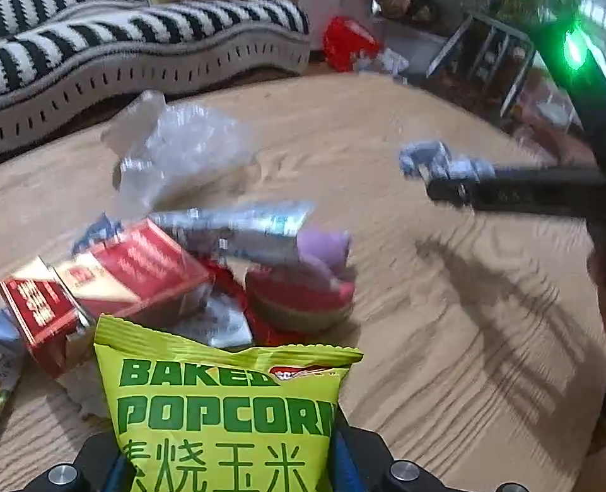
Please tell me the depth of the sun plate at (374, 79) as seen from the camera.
I don't see the sun plate anywhere in the frame.

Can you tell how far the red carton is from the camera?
About 151 mm.

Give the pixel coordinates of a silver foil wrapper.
(246, 228)

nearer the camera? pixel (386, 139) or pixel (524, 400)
Closer: pixel (524, 400)

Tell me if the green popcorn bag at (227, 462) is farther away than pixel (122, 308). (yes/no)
No

